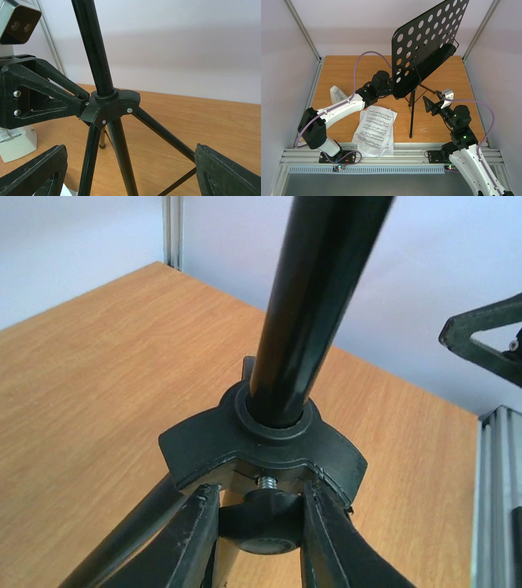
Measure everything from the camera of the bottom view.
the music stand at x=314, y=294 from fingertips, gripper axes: 1.1 centimeters to the right, then 6.0 centimeters up, then 0.0 centimeters forward.
